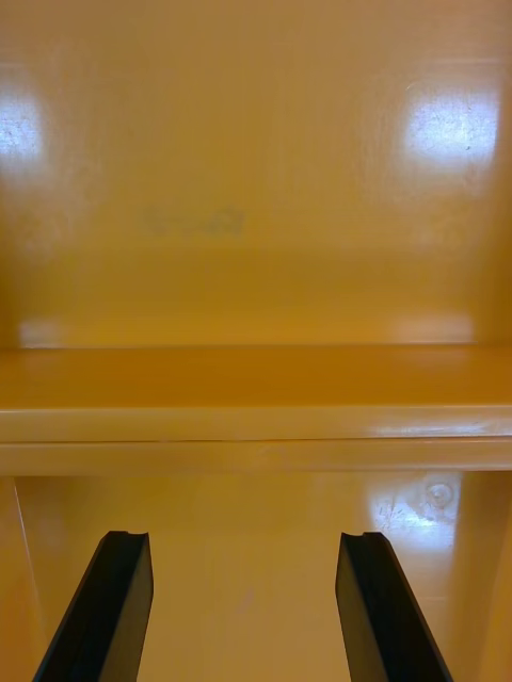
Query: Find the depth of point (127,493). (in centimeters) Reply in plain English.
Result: Its depth is about 25.3cm.
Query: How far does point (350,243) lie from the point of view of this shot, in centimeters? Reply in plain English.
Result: Roughly 21.0cm from the viewpoint.
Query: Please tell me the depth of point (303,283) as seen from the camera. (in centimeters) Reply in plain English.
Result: 21.6cm or so.
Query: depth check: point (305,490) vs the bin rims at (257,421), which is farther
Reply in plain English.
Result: That would be point (305,490).
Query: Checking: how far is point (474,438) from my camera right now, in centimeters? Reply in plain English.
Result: The camera is 17.0cm from point (474,438).
